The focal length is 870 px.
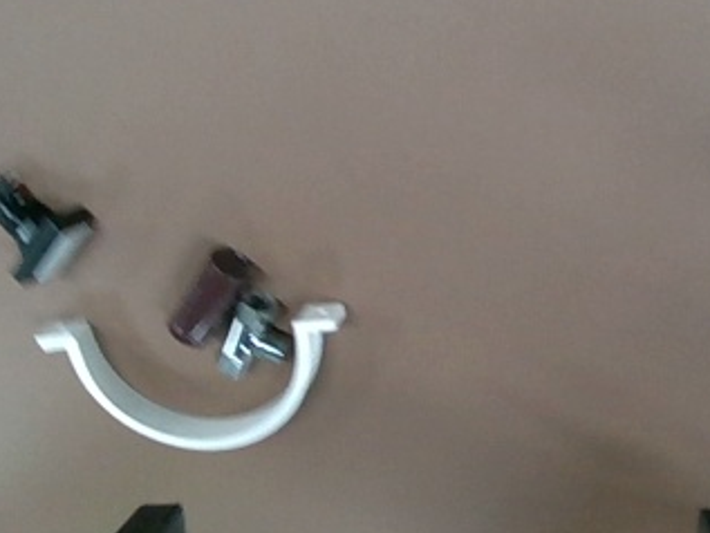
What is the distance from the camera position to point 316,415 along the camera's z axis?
0.604 meters

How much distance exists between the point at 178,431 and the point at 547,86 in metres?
0.338

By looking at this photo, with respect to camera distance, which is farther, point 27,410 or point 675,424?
point 27,410

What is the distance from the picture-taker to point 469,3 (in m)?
0.471

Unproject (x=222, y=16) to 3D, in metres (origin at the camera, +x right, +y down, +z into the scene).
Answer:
(-0.073, -0.142, 0.504)

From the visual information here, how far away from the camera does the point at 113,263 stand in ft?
1.923

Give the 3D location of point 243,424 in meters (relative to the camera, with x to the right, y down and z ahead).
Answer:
(-0.072, 0.105, 0.607)

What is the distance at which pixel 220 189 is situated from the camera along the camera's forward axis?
54.9 centimetres

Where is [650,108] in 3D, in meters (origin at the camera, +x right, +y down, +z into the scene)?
(0.168, -0.090, 0.472)

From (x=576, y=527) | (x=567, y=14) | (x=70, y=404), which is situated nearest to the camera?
(x=567, y=14)

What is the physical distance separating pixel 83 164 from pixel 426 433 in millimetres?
278

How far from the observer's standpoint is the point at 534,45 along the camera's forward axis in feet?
1.549

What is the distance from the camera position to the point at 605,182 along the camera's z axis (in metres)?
0.496

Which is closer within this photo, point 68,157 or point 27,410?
point 68,157

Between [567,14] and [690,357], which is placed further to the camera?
[690,357]

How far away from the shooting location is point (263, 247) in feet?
1.836

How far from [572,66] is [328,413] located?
11.15 inches

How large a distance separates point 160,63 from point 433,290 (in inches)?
8.29

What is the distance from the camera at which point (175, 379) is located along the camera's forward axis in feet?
2.017

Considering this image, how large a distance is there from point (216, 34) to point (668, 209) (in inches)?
11.10

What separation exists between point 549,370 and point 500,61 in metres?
0.203

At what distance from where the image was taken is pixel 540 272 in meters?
0.527

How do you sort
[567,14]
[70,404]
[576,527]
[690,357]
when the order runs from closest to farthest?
[567,14]
[690,357]
[576,527]
[70,404]
